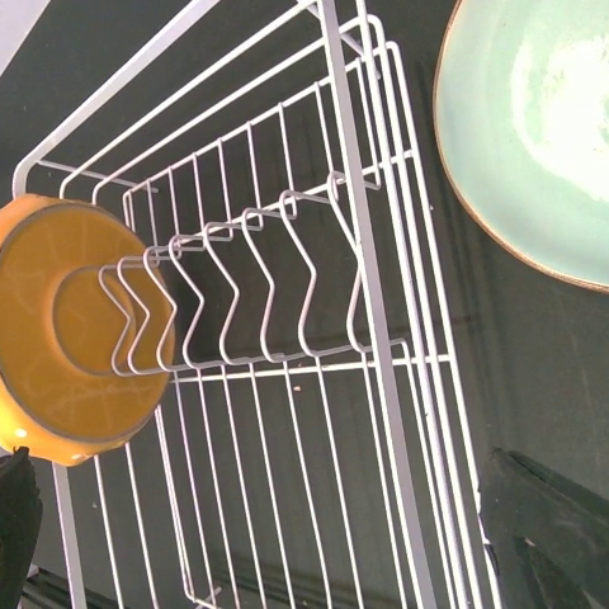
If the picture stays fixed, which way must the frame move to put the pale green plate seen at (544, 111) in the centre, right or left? Right
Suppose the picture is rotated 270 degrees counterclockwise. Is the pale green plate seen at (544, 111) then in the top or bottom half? Bottom
